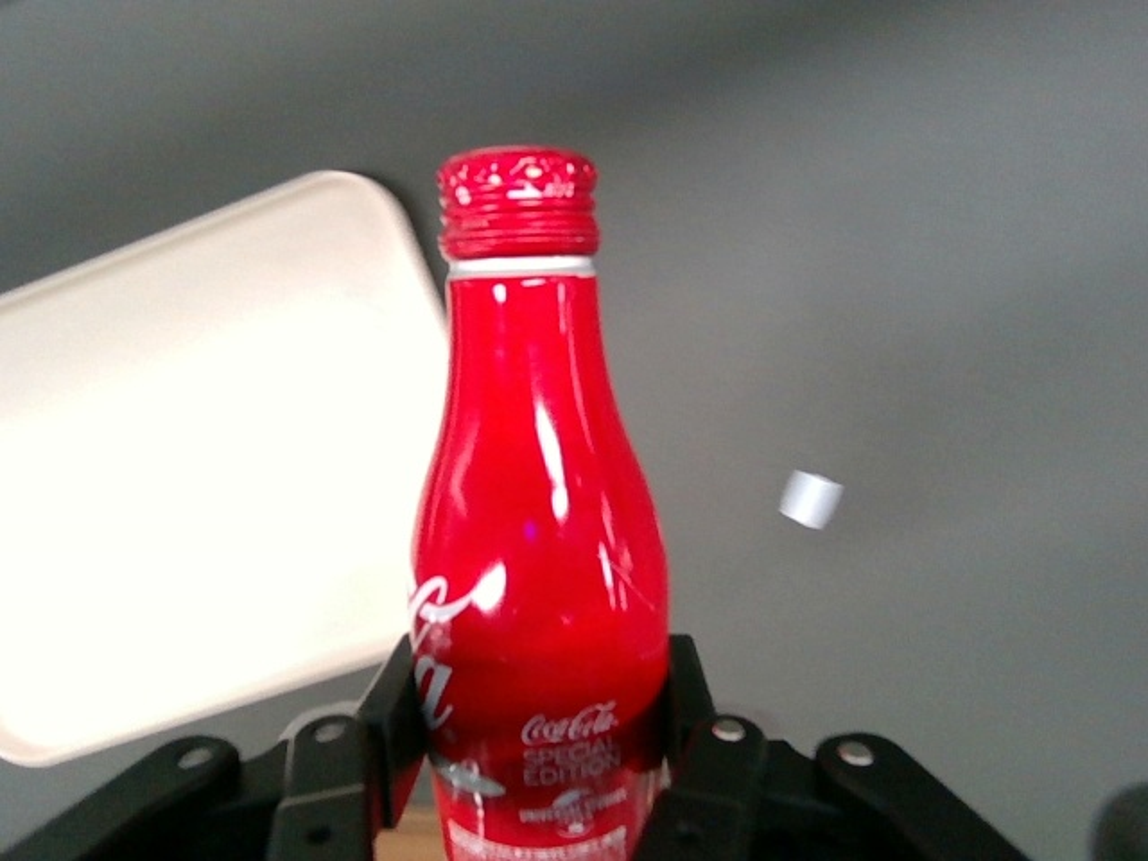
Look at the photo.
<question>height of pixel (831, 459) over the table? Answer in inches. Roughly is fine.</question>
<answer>~0 inches.</answer>
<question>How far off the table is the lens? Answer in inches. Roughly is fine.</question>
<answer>~15 inches.</answer>
